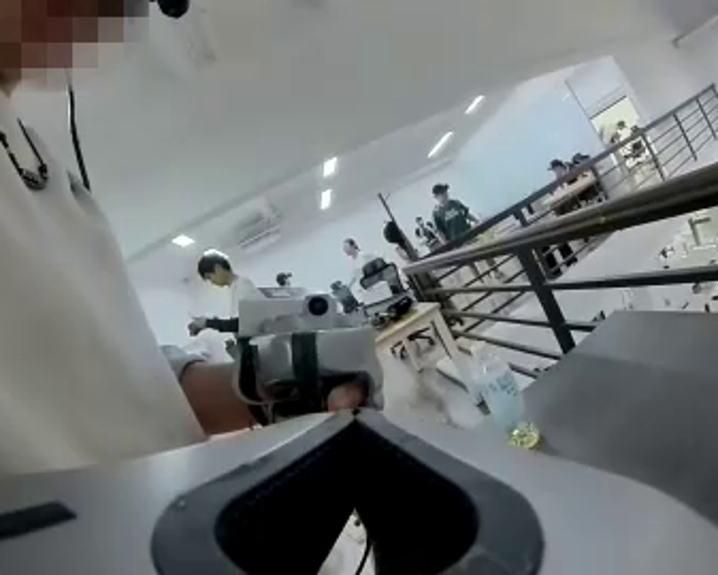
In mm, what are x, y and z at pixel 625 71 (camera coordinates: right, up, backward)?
(4013, 3144, -3373)

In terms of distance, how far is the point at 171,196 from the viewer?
239.6cm

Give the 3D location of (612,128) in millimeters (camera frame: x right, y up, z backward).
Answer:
(3876, 2340, -3810)

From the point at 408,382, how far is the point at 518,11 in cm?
440.8

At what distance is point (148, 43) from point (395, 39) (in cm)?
219.5

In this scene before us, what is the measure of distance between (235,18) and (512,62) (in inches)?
119.79

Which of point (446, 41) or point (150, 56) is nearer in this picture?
point (150, 56)

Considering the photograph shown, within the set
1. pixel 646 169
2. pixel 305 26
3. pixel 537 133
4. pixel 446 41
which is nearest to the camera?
pixel 305 26

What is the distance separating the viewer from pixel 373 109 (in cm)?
276.6

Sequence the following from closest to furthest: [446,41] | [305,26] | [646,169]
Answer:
[305,26] < [446,41] < [646,169]

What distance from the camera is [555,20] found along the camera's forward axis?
2985mm

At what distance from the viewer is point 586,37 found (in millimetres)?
3189

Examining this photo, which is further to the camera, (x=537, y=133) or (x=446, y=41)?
(x=537, y=133)

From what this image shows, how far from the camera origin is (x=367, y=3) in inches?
92.55

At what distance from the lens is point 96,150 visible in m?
1.995

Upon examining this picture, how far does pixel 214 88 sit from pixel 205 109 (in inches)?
7.49

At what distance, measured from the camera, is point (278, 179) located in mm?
2689

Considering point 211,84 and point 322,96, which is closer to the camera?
point 211,84

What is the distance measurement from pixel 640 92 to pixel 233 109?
5.483 metres

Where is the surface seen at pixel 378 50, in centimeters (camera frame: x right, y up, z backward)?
(18.3, 221.9, -256.5)

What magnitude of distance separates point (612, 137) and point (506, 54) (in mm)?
2351

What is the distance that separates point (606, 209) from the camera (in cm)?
73.1

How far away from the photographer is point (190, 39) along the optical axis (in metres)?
1.884
